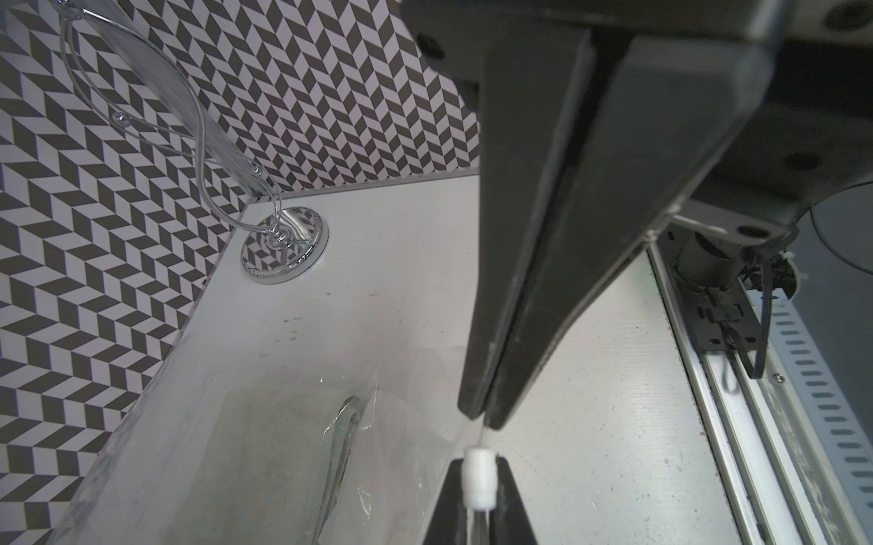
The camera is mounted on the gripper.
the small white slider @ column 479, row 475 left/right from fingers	7 mm to the right.
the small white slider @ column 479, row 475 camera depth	75 mm.
